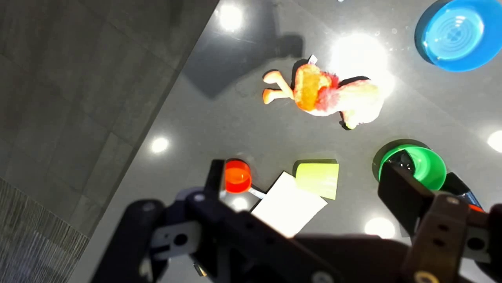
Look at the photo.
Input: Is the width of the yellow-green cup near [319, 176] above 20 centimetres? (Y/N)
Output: N
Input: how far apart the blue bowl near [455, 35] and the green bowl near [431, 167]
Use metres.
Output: about 0.248 metres
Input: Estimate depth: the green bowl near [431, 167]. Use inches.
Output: about 22.7 inches
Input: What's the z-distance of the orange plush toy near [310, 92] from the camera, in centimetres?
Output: about 53.0 centimetres
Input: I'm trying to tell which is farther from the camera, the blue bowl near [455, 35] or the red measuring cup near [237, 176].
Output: the red measuring cup
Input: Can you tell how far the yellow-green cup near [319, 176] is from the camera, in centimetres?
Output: about 60.1 centimetres
